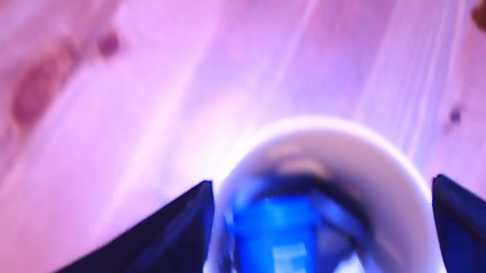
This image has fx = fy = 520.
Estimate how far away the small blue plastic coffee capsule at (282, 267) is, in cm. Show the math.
Real size ≈ 2.7 cm
Edges: (240, 267), (314, 267)
Size in the image = 314 - 240 = 74 px
Distance from the camera = focal length · real size / size in the image = 520 · 2.7 / 74 = 19.0 cm
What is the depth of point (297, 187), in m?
0.23
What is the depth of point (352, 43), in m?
0.30
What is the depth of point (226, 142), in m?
0.26
